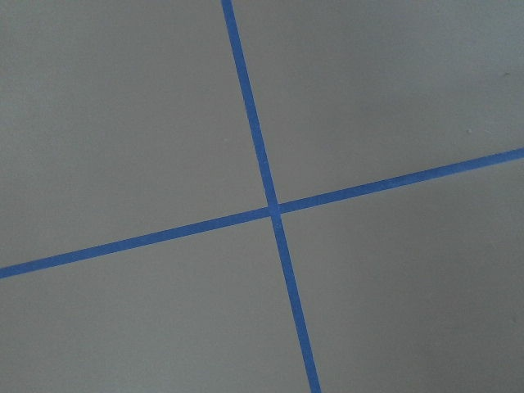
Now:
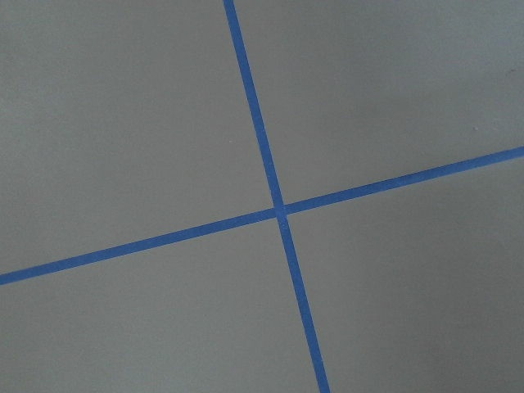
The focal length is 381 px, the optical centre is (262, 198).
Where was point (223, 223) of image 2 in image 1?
[217, 222]
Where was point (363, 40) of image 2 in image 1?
[359, 41]
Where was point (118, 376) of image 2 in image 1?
[110, 372]
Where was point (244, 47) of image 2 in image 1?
[241, 45]
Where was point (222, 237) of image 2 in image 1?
[216, 235]
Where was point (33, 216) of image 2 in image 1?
[26, 211]
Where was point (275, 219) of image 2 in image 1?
[269, 218]
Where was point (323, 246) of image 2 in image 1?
[317, 245]
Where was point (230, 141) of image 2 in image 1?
[225, 139]
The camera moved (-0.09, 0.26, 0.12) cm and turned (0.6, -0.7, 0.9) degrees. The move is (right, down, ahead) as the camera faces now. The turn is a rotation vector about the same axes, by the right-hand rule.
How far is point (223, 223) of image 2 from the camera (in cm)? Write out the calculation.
Same point in image 1: (217, 222)
Lens distortion: small
Corrected for the turn = (217, 222) rotated by (-0.6, 0.7, -0.9) degrees = (222, 227)
Parallax in y = 227 − 223 = 4 px, too small to triangulate
Depth ≈ 37.6 cm
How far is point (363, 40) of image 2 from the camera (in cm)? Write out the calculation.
Same point in image 1: (359, 41)
Lens distortion: small
Corrected for the turn = (359, 41) rotated by (-0.6, 0.7, -0.9) degrees = (361, 44)
Parallax in y = 44 − 40 = 4 px, too small to triangulate
Depth ≈ 37.9 cm
